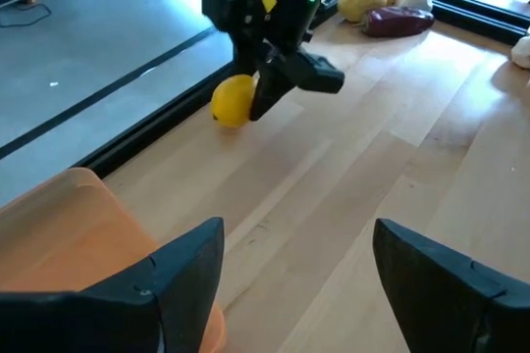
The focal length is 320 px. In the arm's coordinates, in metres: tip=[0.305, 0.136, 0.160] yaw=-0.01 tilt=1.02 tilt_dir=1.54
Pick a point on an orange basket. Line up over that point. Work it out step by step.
Orange basket: at (62, 238)
Going straight down, the gripper lands at: (276, 343)
Gap right in the image ≈ -0.192 m
Gap up in the image ≈ 0.081 m
Image right, in the arm's axes = (cos(yaw), sin(yaw)) = (cos(-0.01), sin(-0.01)) = (1.000, -0.010)
Image up, in the arm's axes = (-sin(yaw), cos(yaw)) = (0.010, 1.000)
Move = gap right · image right + gap up · image up = -0.192 · (1.000, -0.010) + 0.081 · (0.010, 1.000) = (-0.191, 0.083) m
Target = tip + move = (0.305, 0.136) + (-0.191, 0.083) = (0.114, 0.219) m
Length of the move = √((-0.191)² + 0.083²) = 0.208 m
Lined up before the move (within 0.02 m)? 0.208 ≥ 0.02, so no
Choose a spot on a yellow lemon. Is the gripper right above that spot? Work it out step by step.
Yellow lemon: at (234, 92)
Going straight down, the gripper lands at: (276, 343)
Gap right in the image ≈ -0.044 m
Gap up in the image ≈ 0.230 m
Image right, in the arm's axes = (cos(yaw), sin(yaw)) = (cos(-0.01), sin(-0.01)) = (1.000, -0.010)
Image up, in the arm's axes = (-sin(yaw), cos(yaw)) = (0.010, 1.000)
Move = gap right · image right + gap up · image up = -0.044 · (1.000, -0.010) + 0.230 · (0.010, 1.000) = (-0.042, 0.230) m
Target = tip + move = (0.305, 0.136) + (-0.042, 0.230) = (0.263, 0.366) m
Length of the move = √((-0.042)² + 0.230²) = 0.234 m
Lined up (within 0.02 m)? 0.234 ≥ 0.02, so no
